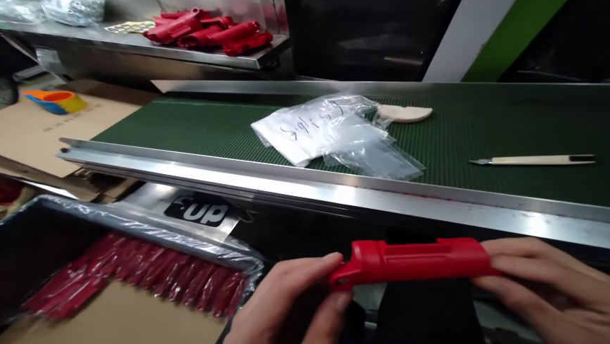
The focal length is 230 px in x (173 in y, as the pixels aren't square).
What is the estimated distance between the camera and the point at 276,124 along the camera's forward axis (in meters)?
0.449

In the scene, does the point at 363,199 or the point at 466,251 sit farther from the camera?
the point at 363,199

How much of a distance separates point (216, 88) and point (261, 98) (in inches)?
6.36

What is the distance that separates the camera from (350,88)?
492 millimetres

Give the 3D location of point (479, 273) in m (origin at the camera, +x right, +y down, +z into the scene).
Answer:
(0.119, 0.091, 0.146)

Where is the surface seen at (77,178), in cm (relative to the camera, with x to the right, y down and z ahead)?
(-60.0, 2.2, 65.5)

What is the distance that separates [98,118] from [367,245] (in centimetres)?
95.2

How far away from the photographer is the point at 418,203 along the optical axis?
0.937 feet

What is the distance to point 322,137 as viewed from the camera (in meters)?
0.398

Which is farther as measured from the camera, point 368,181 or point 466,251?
point 368,181

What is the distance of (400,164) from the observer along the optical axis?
1.108 feet

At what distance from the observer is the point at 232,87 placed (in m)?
0.635

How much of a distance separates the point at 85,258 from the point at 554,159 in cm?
97.5

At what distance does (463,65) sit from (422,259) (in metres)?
0.536

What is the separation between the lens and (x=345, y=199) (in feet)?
1.030

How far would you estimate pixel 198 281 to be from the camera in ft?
1.748

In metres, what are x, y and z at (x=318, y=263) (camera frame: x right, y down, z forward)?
(0.009, 0.081, 0.153)

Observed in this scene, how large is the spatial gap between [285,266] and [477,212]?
247 mm

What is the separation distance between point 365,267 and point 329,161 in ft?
0.778

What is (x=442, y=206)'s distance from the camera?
0.905 ft
